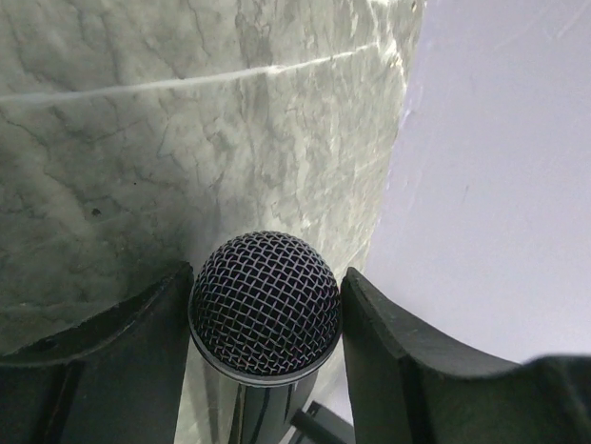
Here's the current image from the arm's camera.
Is the point at (x=189, y=390) more than 0.08 metres from where the picture was taken? Return JSON.

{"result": true}

Is the point at (x=54, y=197) or the point at (x=462, y=179) the nearer one? Return JSON.

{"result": "point at (x=54, y=197)"}

What depth would a depth sensor at the camera report for the point at (x=130, y=335) in m? Return JSON.

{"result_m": 0.082}

What's the distance to the point at (x=368, y=330) from the camera position in m? Return JSON.

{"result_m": 0.097}

Which is more close to camera, the point at (x=305, y=389) or the point at (x=199, y=10)? Return JSON.

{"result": "point at (x=199, y=10)"}

